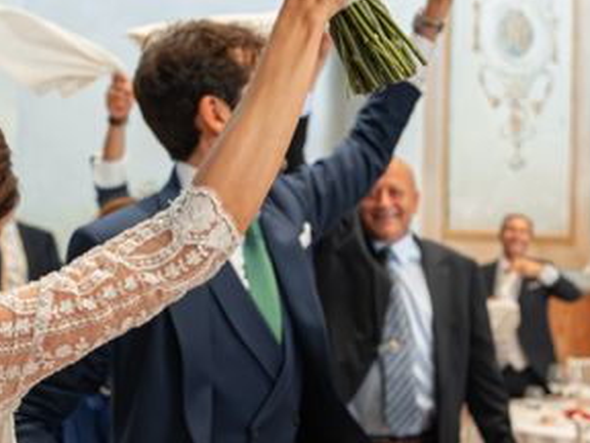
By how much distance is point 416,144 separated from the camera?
719 cm

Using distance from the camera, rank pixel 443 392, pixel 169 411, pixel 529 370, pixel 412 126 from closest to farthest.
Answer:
pixel 169 411 → pixel 443 392 → pixel 529 370 → pixel 412 126

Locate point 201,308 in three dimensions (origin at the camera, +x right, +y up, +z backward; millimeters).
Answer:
(-154, -144, -1723)

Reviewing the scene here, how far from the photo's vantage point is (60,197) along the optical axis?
610 centimetres

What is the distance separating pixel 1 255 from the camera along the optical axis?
14.9ft

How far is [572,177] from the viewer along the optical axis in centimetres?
809

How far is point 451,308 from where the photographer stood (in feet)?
10.7

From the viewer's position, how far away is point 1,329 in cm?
101

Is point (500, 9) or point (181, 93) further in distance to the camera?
point (500, 9)

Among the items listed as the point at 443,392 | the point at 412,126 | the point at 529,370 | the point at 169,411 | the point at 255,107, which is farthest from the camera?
the point at 412,126

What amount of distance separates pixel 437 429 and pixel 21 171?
11.9 feet

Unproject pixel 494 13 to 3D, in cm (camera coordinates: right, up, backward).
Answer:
(144, 150, -778)

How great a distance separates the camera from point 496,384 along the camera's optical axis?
129 inches

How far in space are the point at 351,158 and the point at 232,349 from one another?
0.63 meters

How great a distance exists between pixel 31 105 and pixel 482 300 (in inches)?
141

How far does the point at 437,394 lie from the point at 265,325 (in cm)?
147

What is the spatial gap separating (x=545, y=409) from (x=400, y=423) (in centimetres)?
264

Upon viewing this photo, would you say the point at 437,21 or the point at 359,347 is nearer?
the point at 437,21

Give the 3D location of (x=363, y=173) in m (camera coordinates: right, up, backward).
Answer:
(0.14, 0.10, -2.22)

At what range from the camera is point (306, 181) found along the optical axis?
2.17m

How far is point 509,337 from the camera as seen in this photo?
592 centimetres

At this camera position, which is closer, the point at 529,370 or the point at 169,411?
the point at 169,411

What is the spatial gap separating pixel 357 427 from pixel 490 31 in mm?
6282
